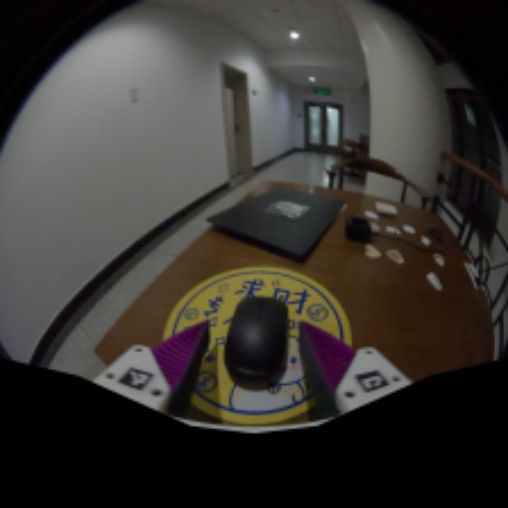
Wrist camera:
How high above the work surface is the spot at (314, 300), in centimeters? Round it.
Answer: 0 centimeters.
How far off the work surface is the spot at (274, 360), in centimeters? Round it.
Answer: 3 centimeters.
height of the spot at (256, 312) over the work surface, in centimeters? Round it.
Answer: 4 centimeters.
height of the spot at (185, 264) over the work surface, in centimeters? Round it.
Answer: 0 centimeters.
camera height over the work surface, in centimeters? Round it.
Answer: 20 centimeters.
